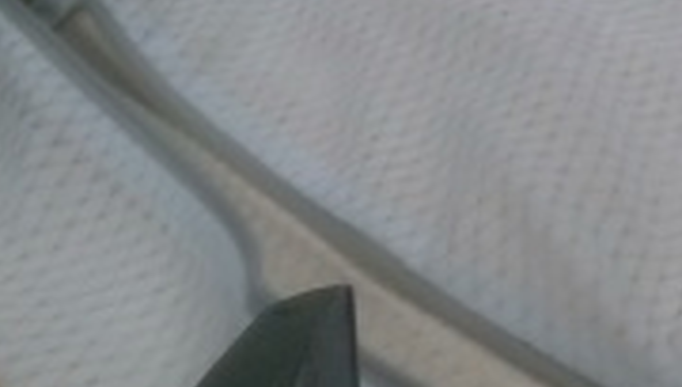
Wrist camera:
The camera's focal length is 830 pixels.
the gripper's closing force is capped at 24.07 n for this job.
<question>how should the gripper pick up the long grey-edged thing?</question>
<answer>gently, without snagging the surface under it</answer>
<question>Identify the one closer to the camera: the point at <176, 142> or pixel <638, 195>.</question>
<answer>Pixel <638, 195></answer>
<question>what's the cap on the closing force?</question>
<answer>24.07 n</answer>
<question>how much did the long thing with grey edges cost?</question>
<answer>i can't tell its price from a photo.</answer>
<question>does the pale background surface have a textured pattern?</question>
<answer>yes, it does</answer>
